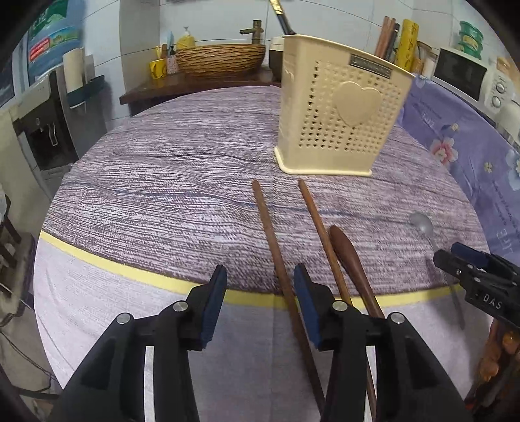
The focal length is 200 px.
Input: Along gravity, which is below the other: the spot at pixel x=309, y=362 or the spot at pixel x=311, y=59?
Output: spot at pixel x=309, y=362
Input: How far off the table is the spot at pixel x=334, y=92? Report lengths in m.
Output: 0.104
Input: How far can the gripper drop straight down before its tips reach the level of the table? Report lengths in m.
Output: 0.018
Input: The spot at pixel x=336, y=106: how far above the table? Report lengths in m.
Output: 0.089
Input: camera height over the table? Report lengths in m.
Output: 0.141
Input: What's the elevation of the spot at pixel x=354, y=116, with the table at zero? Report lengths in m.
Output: 0.081
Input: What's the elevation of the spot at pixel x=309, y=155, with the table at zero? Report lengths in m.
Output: 0.025
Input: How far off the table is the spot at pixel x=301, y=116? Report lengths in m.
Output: 0.072
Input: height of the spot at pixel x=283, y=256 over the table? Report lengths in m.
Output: 0.000
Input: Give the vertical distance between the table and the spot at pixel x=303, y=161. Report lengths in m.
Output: 0.016
